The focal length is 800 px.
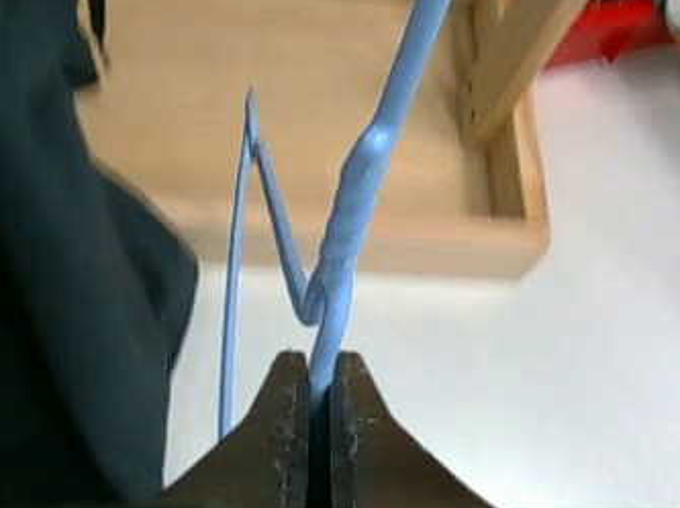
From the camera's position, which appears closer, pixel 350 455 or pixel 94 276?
pixel 350 455

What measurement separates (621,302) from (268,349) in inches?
9.13

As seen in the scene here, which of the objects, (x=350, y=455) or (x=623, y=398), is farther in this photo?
(x=623, y=398)

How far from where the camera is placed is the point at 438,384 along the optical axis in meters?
0.464

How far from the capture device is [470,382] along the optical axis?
469 mm

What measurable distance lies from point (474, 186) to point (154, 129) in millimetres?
211

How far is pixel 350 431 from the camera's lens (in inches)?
3.96

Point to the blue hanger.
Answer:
[386,131]

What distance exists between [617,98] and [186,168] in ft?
1.054

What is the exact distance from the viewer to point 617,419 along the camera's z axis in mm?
477

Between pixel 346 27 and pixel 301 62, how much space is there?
1.88 inches

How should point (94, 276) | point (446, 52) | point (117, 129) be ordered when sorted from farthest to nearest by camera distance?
1. point (446, 52)
2. point (117, 129)
3. point (94, 276)

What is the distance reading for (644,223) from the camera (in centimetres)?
54.4

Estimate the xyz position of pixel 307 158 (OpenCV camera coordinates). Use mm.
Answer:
(-23, -62, 514)

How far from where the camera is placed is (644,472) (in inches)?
18.34

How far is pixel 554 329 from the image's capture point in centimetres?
49.4

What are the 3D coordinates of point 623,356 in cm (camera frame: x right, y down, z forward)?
(17.7, 6.4, 49.6)

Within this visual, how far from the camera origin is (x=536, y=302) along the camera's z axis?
50.0cm
